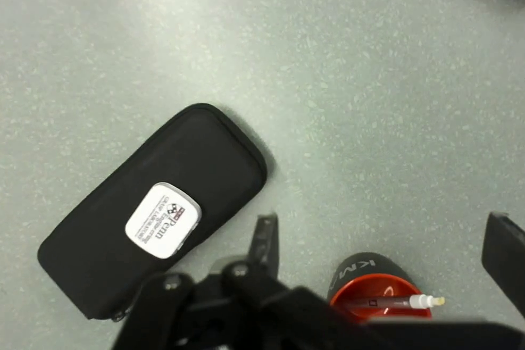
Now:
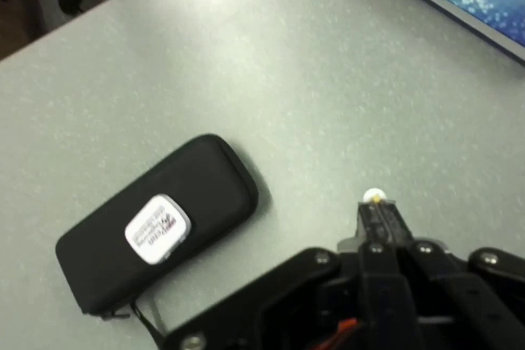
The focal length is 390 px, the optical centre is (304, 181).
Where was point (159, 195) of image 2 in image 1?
[159, 184]
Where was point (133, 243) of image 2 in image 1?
[137, 240]
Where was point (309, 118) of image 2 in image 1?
[307, 71]
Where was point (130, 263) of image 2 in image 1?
[138, 261]
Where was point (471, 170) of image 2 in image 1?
[484, 108]
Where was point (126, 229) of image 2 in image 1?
[126, 226]
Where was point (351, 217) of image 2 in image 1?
[366, 171]
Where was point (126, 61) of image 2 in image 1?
[69, 20]
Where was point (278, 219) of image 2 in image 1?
[288, 184]
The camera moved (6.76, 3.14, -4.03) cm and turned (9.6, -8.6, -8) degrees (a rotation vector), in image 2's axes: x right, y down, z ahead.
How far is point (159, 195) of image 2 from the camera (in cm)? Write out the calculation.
In image 1: (159, 184)
Lens distortion: small
Corrected for the turn = (159, 184) rotated by (-9.6, 8.6, 8) degrees = (218, 233)
Disparity in x = 218 − 159 = 59 px
Pixels from centre = 218 − 304 = -86 px
Depth = (focal length × move right − pixels from centre × move ahead) / disparity = (390 × 6.76 − (-86) × (-4.03)) / 59 = (2636.4 − 346.58) / 59 = 2289.82 / 59 = 38.8 cm
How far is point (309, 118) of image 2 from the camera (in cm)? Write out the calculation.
In image 1: (307, 71)
Lens distortion: small
Corrected for the turn = (307, 71) rotated by (-9.6, 8.6, 8) degrees = (376, 143)
Disparity in x = 376 − 309 = 67 px
Pixels from centre = 376 − 304 = 72 px
Depth = (focal length × move right − pixels from centre × move ahead) / disparity = (390 × 6.76 − 72 × (-4.03)) / 67 = (2636.4 − (-290.16)) / 67 = 2926.56 / 67 = 43.7 cm
